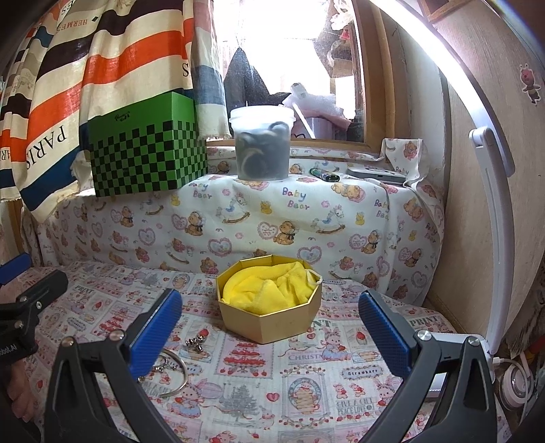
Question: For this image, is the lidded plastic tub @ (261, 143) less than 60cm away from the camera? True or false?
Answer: true

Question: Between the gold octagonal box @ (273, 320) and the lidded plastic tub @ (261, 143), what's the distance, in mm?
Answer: 215mm

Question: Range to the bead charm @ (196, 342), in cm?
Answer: 18.7cm

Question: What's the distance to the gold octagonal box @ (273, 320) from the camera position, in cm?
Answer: 18.3cm

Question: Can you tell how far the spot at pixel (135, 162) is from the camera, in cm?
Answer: 23.4cm

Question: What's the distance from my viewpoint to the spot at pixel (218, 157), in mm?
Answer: 359mm

